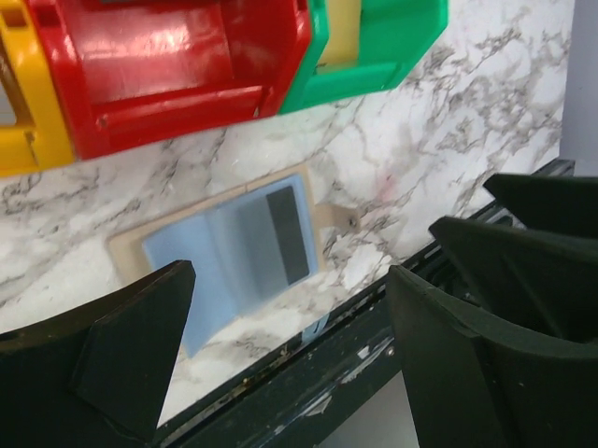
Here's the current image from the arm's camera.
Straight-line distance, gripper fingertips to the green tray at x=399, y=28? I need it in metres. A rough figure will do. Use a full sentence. The distance from the fingertips to the green tray at x=399, y=28 is 0.22 m.
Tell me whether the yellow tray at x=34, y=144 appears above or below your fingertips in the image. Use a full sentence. The yellow tray at x=34, y=144 appears above the fingertips in the image.
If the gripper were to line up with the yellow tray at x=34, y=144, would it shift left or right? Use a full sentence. To line up with the yellow tray at x=34, y=144, the gripper must shift left.
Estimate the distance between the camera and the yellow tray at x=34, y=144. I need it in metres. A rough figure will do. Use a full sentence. The yellow tray at x=34, y=144 sits 0.16 m from the camera.
